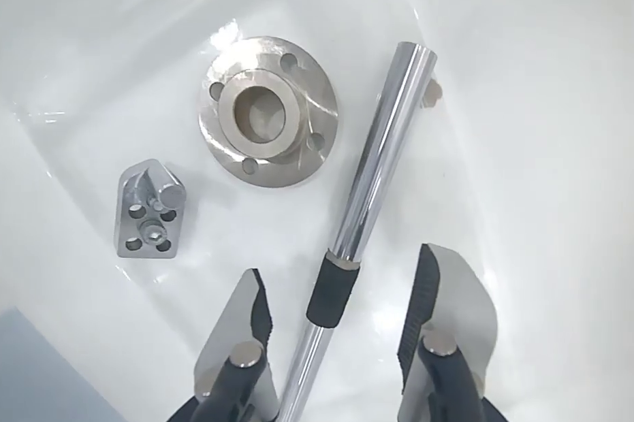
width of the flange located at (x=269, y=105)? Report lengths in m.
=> 0.059 m
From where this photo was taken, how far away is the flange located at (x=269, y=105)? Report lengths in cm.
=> 13.9 cm
